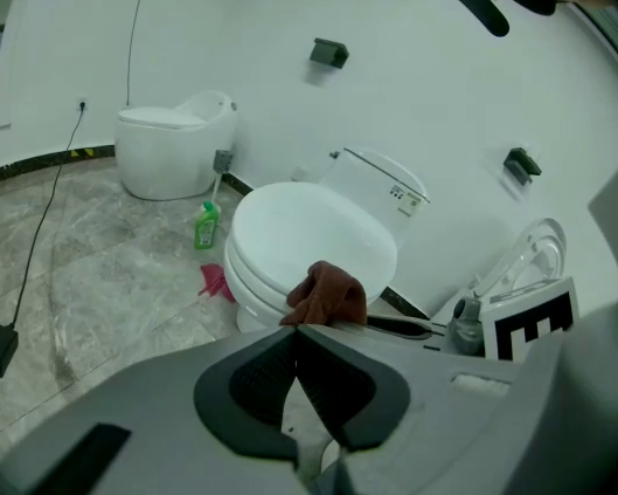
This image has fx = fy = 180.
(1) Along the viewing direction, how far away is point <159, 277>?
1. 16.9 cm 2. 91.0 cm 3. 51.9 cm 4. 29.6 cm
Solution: 3. 51.9 cm
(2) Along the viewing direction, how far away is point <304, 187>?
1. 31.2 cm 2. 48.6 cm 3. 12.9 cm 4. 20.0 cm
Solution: 2. 48.6 cm
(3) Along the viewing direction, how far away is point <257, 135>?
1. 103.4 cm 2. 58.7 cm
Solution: 1. 103.4 cm
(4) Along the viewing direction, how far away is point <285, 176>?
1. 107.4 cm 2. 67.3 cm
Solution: 1. 107.4 cm
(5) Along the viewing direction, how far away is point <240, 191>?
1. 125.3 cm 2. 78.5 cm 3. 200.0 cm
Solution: 1. 125.3 cm
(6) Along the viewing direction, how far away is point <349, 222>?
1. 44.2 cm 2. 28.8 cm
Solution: 1. 44.2 cm
